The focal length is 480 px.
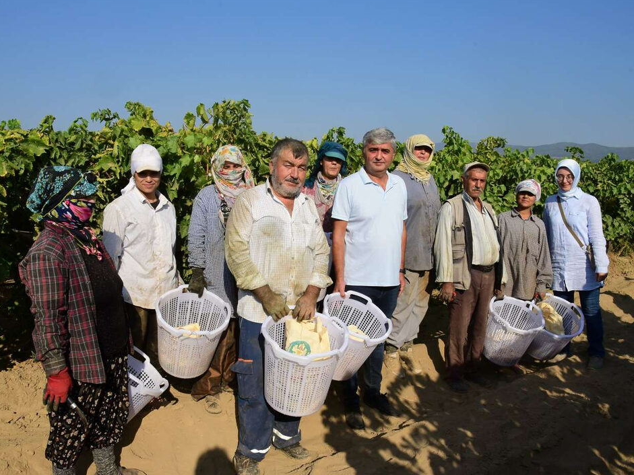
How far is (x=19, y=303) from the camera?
13.9ft

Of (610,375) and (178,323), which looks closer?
(178,323)

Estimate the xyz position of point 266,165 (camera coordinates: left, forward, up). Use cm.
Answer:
(56, 525, 79)

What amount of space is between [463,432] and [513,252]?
182 centimetres

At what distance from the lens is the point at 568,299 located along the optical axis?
17.2 feet

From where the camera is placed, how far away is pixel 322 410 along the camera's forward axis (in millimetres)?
4027

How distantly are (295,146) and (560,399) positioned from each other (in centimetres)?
334

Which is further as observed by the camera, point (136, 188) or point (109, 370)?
point (136, 188)

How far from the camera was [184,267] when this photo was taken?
4558 mm

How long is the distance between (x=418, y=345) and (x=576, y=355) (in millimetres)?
1803

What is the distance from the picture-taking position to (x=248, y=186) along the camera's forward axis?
12.6 feet

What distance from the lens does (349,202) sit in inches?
142

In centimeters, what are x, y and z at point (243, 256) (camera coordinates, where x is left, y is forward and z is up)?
(45, 291, -12)

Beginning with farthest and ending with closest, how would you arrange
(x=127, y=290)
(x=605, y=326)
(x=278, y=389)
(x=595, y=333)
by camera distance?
(x=605, y=326) > (x=595, y=333) > (x=127, y=290) > (x=278, y=389)

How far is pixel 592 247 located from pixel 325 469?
11.6 feet

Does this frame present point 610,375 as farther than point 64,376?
Yes

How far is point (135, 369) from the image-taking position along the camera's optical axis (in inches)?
125

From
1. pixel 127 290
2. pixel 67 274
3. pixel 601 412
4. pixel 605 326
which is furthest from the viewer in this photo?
pixel 605 326

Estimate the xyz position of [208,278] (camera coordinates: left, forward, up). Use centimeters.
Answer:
(84, 372, -32)

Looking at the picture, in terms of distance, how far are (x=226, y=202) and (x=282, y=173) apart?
0.91 meters

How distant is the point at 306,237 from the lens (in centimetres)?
308

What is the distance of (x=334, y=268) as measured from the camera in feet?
12.3

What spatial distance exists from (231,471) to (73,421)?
1.16 meters
